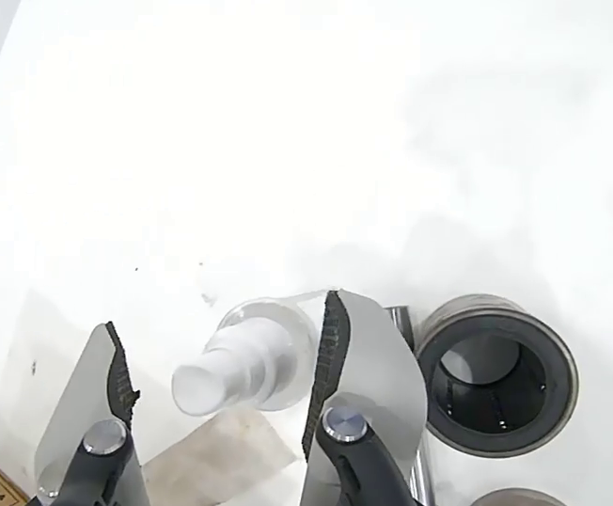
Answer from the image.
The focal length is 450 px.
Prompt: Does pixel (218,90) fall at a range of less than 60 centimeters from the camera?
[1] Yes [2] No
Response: [1] Yes

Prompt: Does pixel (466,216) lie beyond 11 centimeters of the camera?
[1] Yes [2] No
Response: [1] Yes

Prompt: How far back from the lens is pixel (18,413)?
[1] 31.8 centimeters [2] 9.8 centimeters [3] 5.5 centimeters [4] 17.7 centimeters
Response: [1] 31.8 centimeters

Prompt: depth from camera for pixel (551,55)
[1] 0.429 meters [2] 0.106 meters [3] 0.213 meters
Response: [3] 0.213 meters

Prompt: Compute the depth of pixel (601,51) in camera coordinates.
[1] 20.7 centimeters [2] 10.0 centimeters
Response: [1] 20.7 centimeters

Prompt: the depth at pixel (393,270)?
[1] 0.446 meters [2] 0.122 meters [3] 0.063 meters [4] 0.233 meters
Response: [4] 0.233 meters

